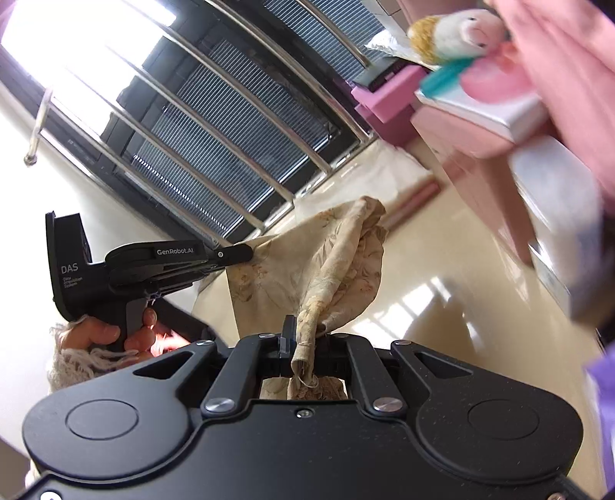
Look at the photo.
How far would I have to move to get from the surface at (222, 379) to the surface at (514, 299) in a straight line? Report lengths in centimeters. 25.4 centimeters.
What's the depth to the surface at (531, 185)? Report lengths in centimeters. 12.1 centimeters.
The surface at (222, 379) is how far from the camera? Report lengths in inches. 2.6 inches.
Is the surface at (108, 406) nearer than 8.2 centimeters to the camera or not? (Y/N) Y.
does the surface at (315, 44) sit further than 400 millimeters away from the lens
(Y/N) Y.
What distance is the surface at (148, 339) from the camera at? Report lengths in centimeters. 22.2 centimeters.
